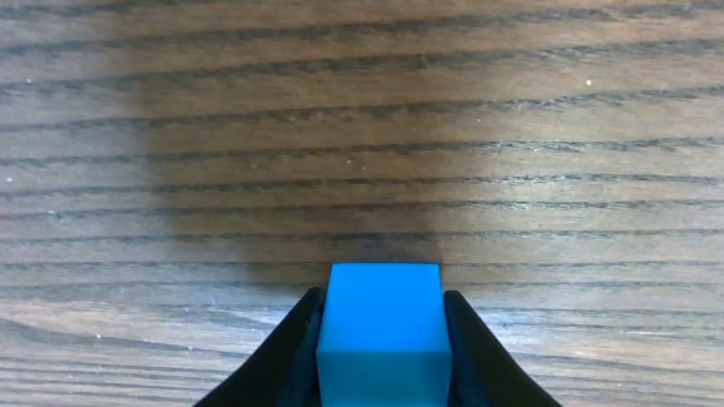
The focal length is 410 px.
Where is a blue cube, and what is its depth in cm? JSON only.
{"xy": [382, 343], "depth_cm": 7.9}
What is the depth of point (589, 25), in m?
0.077
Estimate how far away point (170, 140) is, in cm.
8.8
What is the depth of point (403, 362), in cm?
7.9
